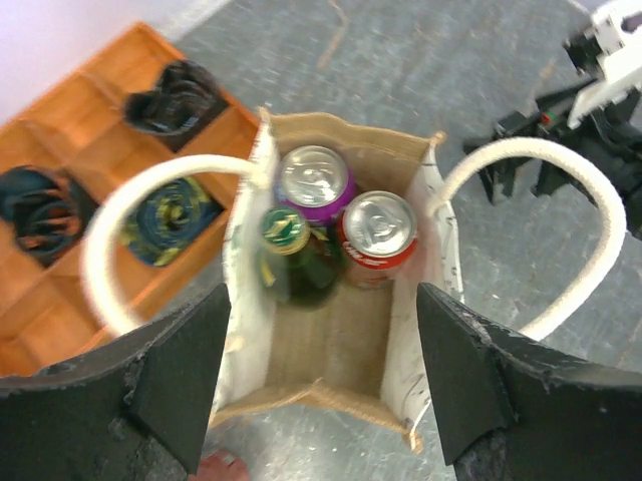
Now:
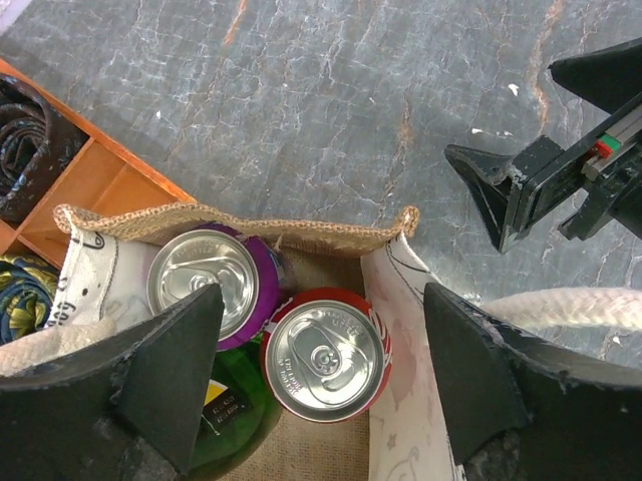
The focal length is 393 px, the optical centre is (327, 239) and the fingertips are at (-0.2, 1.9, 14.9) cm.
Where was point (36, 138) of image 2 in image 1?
[193, 105]
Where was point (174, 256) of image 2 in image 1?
[297, 160]
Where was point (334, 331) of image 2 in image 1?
[387, 207]
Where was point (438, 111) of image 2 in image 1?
[460, 125]
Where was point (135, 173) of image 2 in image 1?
[248, 138]
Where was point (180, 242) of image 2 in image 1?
[303, 152]
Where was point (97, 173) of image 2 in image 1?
[227, 132]
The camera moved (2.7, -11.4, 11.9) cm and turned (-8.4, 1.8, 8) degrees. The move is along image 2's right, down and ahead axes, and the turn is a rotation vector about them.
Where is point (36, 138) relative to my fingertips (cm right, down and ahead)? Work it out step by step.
Match in image 1: (193, 105)
Lens distortion: small
Corrected for the turn = (193, 105) rotated by (8.4, -1.8, -8) degrees = (147, 58)
Parallax in x = 147 - 36 = 111 px
Pixels from centre = 147 - 327 = -180 px
Depth = (focal length · move right - pixels from centre · move ahead) / parallax = (393 · 2.7 - (-180) · 11.9) / 111 = (1061.1 - (-2142)) / 111 = 3203.1 / 111 = 28.9 cm
Right of the camera ≈ -21.7 cm
Down from the camera ≈ -7.5 cm
Offset = (right, down, depth) - fingertips = (-21.7, -7.5, 28.9) - (-0.2, 1.9, 14.9) = (-21.5, -9.4, 14.0) cm
Between the fingers? no
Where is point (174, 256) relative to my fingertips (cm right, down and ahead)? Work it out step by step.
Match in image 1: (297, 160)
Lens distortion: small
Corrected for the turn = (297, 160) rotated by (8.4, -1.8, -8) degrees = (268, 104)
Parallax in y = 104 - 256 = -152 px
Pixels from centre = 104 - 239 = -135 px
Depth = (focal length · move down - pixels from centre · move ahead) / parallax = (393 · (-11.4) - (-135) · 11.9) / (-152) = (-4480.2 - (-1606.5)) / (-152) = -2873.7 / (-152) = 18.9 cm
Right of the camera = (x - centre x) · depth / focal length = (174 - 327) · 18.9 / 393 = -7.4 cm
Down from the camera = (y - centre y) · depth / focal length = (256 - 239) · 18.9 / 393 = 0.8 cm
Offset = (right, down, depth) - fingertips = (-7.4, 0.8, 18.9) - (-0.2, 1.9, 14.9) = (-7.2, -1.1, 4.0) cm
Between the fingers? no
